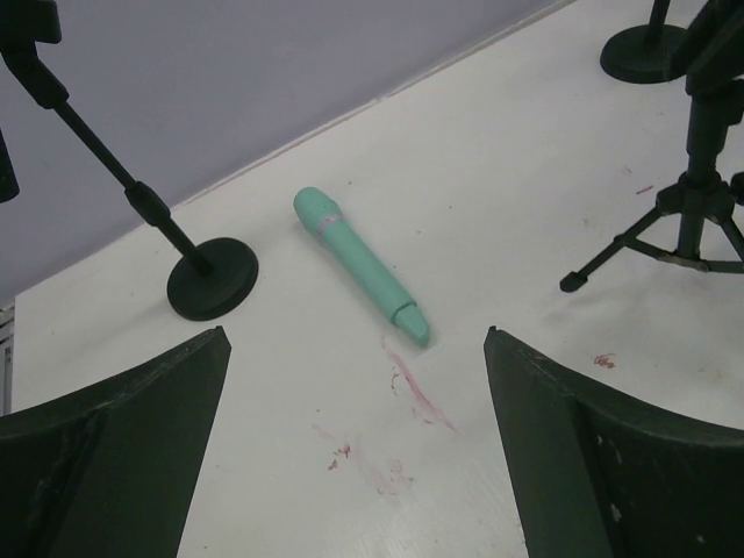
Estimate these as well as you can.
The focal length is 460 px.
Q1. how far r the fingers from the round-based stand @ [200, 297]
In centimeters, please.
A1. ~40.2 cm

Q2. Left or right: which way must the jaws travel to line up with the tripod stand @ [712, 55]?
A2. Right

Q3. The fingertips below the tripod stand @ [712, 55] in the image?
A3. Yes

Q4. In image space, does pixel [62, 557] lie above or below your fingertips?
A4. Below

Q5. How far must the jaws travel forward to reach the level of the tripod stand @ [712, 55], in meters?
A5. ~0.139 m

